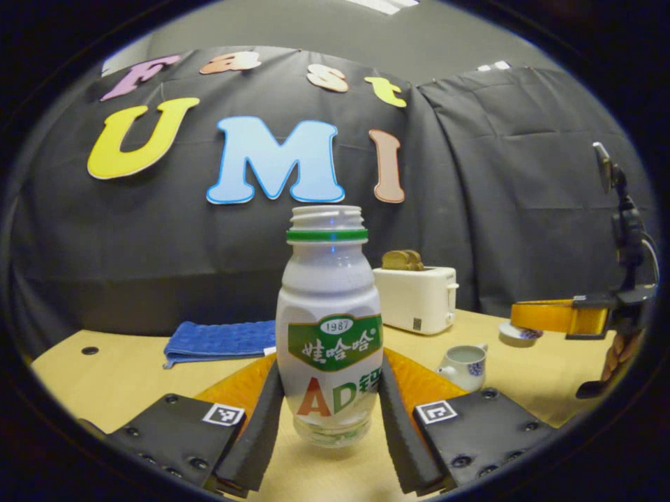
What is the depth value of the spot at pixel (323,151)? In cm, please.
64.6 centimetres.
From this vantage point, how far off is the spot at pixel (299,172)? In cm, please.
60.9 centimetres.
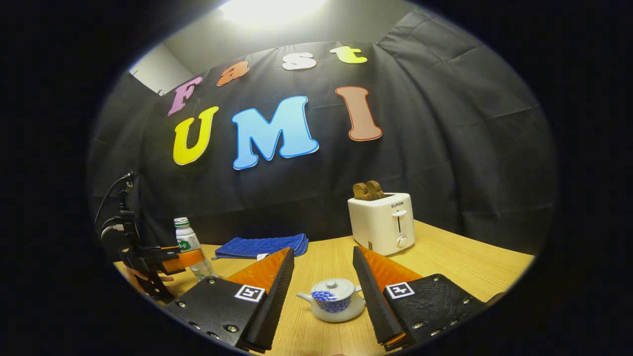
What is the depth value of the spot at pixel (213,126)? In cm, please.
60.2 centimetres.
From this vantage point, how far off is the spot at pixel (381,161)? In cm, please.
60.6 centimetres.
